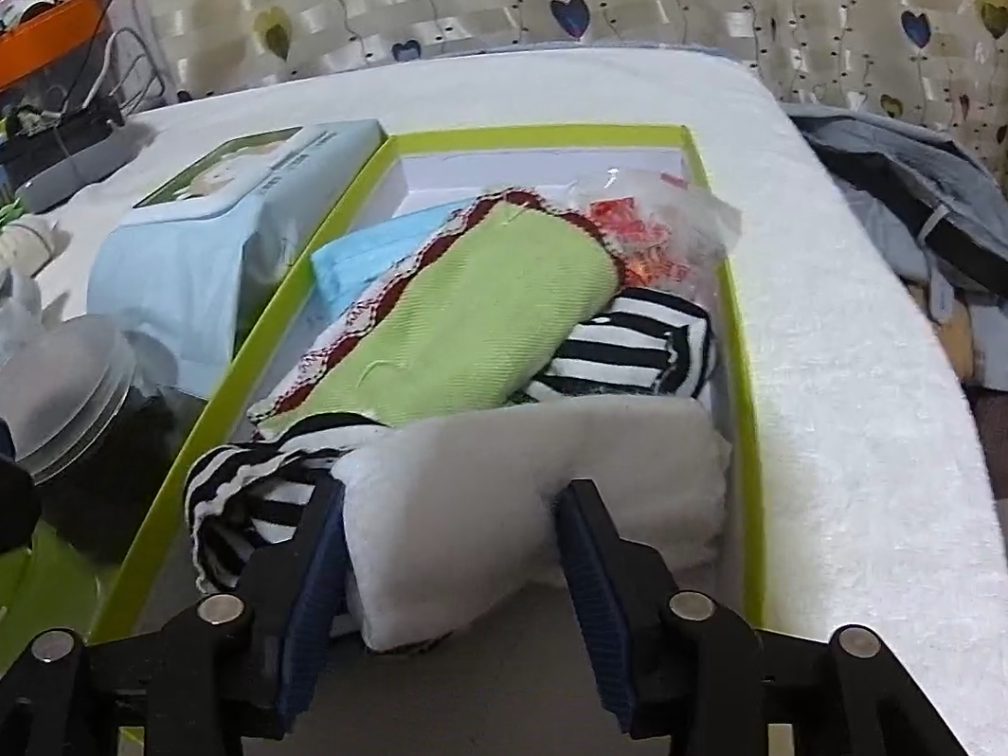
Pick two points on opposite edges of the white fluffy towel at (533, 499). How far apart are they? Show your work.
Real size ≈ 3.5 cm
Edges: (508, 407), (554, 574)
Size in the image = √((554 − 508)² + (574 − 407)²) = 173 px
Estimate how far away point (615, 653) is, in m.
0.070
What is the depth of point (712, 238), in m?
0.175
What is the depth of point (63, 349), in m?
0.168
